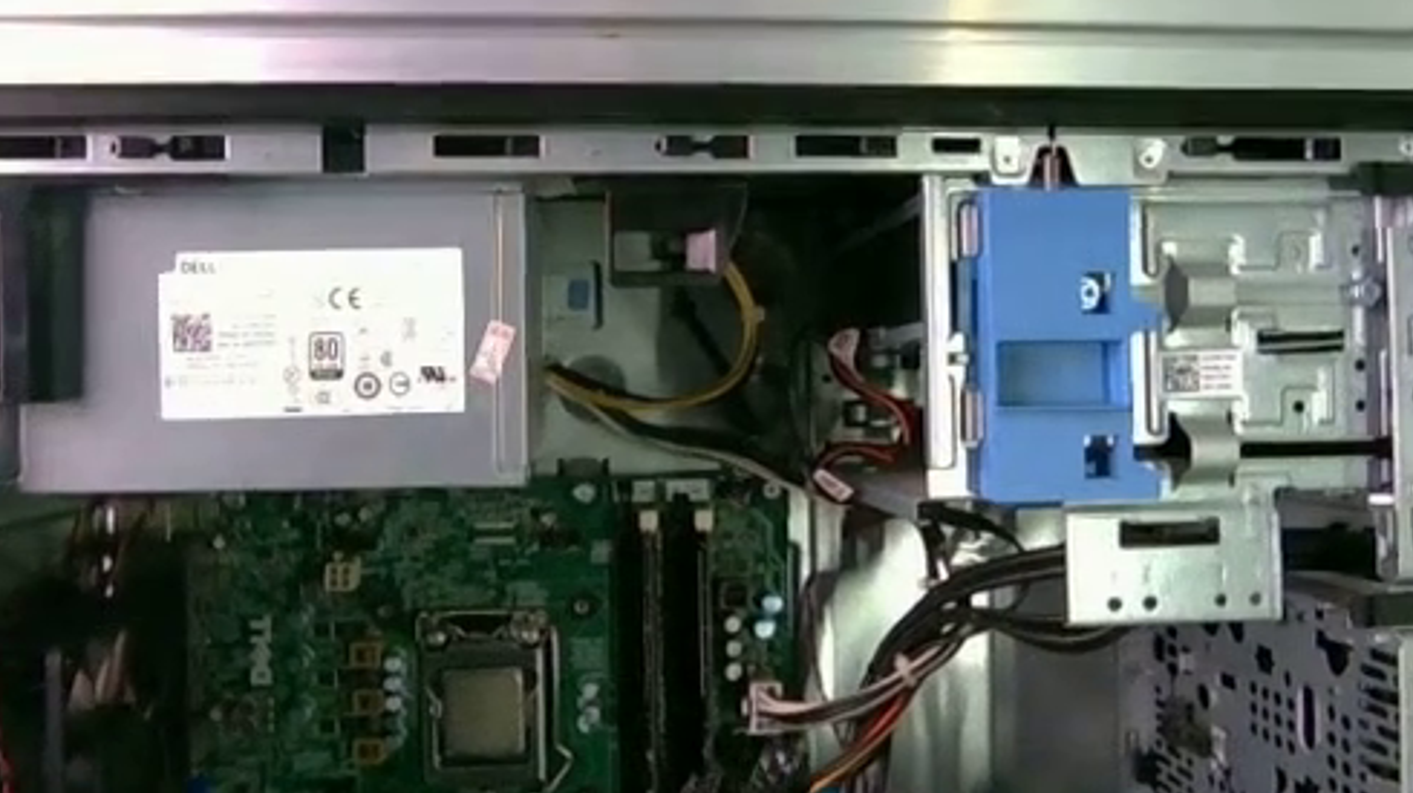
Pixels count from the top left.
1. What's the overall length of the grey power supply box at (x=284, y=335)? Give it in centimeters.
I'd guess 11.2 centimeters.
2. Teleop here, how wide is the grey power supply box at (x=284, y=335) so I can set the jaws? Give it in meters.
About 0.078 meters across.
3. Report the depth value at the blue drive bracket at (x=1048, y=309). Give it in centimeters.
Maybe 29.7 centimeters.
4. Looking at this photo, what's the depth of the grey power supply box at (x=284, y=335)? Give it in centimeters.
Somewhere near 29.4 centimeters.
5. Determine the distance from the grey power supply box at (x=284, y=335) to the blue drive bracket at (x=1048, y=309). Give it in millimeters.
Looks like 198 millimeters.
